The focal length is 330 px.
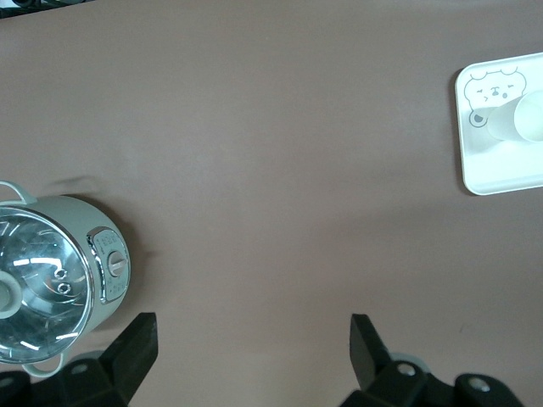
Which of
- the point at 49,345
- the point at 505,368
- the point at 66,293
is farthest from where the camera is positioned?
the point at 505,368

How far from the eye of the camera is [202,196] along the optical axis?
59.0 cm

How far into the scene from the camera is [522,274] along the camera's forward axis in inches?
23.21

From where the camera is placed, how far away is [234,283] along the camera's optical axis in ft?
1.99

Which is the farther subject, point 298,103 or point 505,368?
point 505,368

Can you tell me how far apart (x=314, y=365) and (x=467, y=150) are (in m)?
0.48

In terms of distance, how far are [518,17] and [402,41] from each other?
0.624 feet

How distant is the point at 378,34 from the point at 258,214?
1.212ft

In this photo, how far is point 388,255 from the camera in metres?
0.59

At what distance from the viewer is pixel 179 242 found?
1.972ft

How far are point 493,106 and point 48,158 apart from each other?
2.579ft

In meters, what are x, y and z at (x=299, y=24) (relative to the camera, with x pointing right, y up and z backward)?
(0.042, 0.309, -0.551)

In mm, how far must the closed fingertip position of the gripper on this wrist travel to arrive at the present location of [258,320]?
475

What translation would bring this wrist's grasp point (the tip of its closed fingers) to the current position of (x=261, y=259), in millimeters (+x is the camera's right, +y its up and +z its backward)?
(-12, -34, -436)

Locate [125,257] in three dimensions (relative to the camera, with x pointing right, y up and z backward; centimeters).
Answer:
(-25.3, -8.6, -56.0)

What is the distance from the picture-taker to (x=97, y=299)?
49.8 centimetres

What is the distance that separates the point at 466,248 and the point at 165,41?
643 mm

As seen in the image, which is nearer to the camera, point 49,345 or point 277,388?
point 49,345

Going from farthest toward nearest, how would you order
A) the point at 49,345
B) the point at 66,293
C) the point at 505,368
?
the point at 505,368 > the point at 66,293 > the point at 49,345

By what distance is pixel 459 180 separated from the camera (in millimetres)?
573

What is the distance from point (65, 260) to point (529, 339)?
2.753 ft

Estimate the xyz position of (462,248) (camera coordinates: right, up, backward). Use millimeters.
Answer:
(339, -73, -587)

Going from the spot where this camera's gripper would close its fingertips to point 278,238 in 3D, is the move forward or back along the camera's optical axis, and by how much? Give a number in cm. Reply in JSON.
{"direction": "forward", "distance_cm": 43.0}

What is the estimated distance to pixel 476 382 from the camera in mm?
95

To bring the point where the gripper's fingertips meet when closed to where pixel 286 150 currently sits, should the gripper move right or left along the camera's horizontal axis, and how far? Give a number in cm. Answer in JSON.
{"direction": "right", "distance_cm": 3.2}

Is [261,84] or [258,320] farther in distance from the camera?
[258,320]

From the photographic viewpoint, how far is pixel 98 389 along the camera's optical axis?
91 mm
